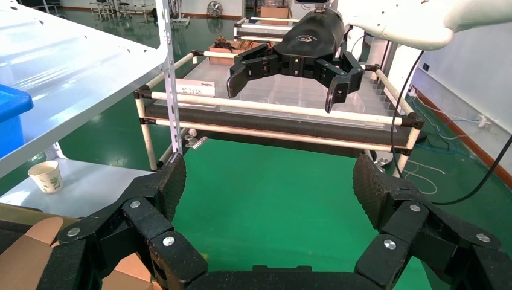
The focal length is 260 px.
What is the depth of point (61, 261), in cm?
7.8
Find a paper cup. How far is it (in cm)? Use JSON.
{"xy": [43, 172], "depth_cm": 76.5}
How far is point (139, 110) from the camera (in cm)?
107.2
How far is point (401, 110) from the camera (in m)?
1.067
